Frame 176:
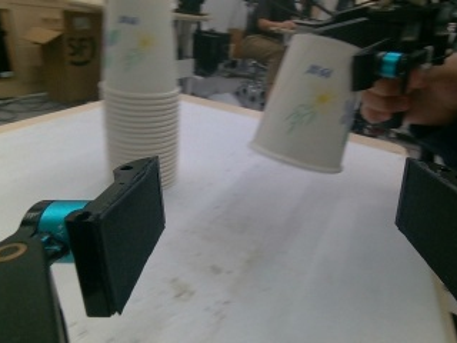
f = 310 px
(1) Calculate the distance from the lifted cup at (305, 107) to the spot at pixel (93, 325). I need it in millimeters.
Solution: Estimated: 185 millimeters.
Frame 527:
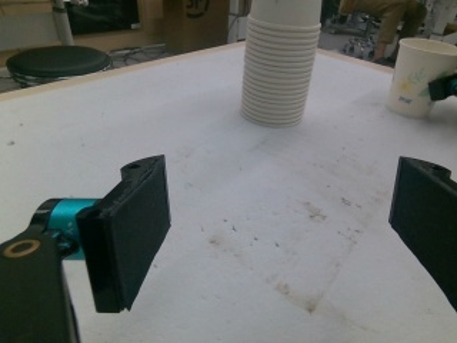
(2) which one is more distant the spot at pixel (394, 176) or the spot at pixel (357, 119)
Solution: Looks like the spot at pixel (357, 119).
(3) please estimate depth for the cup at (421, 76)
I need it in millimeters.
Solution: I'd estimate 344 millimeters.
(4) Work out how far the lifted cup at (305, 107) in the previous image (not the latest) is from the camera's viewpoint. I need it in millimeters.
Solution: Close to 199 millimeters.
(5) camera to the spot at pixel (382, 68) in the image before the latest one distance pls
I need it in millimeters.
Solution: I'd estimate 189 millimeters.
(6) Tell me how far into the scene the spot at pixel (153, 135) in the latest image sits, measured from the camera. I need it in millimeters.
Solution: Maybe 303 millimeters.
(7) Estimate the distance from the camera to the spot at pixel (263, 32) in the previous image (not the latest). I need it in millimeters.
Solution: 2832 millimeters, roughly.
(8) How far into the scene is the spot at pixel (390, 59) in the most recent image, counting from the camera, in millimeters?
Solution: Approximately 2636 millimeters.
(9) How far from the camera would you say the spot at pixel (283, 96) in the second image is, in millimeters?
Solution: The camera is 310 millimeters from the spot at pixel (283, 96) in the second image.
